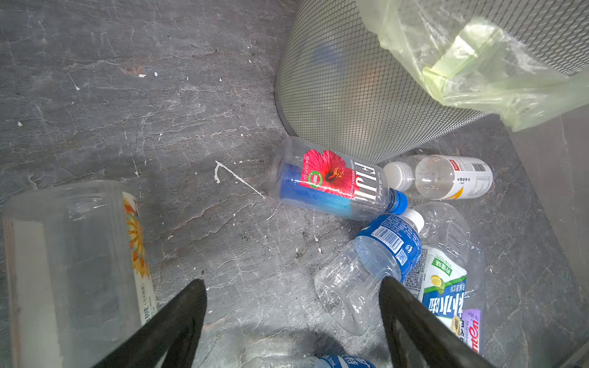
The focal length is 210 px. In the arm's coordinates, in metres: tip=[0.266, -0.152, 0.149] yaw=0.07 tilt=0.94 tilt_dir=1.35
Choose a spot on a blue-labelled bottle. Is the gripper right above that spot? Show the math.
Blue-labelled bottle: pixel (383, 253)
Going straight down, the gripper lands at: (245, 282)
Offset right in the picture: about 0.129 m
Offset up in the picture: about 0.025 m
Picture right, in the arm's axes = (cos(yaw), sin(yaw)) = (cos(0.07), sin(0.07)) = (0.998, 0.070)
Picture up, in the arm's axes = (-sin(yaw), cos(yaw)) = (-0.070, 0.998)
Move = offset right * picture right + offset up * picture up = 0.129 * (0.998, 0.070) + 0.025 * (-0.070, 0.998) = (0.127, 0.034) m
Goal = tip + move = (0.266, -0.152) + (0.127, 0.034) = (0.393, -0.118) m
Distance to move = sqrt(0.127^2 + 0.034^2) = 0.131 m
Lined up (within 0.02 m)? 0.131 >= 0.02, so no
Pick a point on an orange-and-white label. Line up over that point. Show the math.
Orange-and-white label: pixel (473, 174)
Going straight down, the gripper lands at: (245, 282)
Offset right in the picture: about 0.312 m
Offset up in the picture: about 0.134 m
Picture right, in the arm's axes = (cos(yaw), sin(yaw)) = (cos(0.07), sin(0.07)) = (0.998, 0.070)
Picture up, in the arm's axes = (-sin(yaw), cos(yaw)) = (-0.070, 0.998)
Move = offset right * picture right + offset up * picture up = 0.312 * (0.998, 0.070) + 0.134 * (-0.070, 0.998) = (0.302, 0.156) m
Goal = tip + move = (0.266, -0.152) + (0.302, 0.156) = (0.568, 0.004) m
Distance to move = sqrt(0.302^2 + 0.156^2) = 0.340 m
Lined up before moving (within 0.02 m)? 0.340 >= 0.02, so no
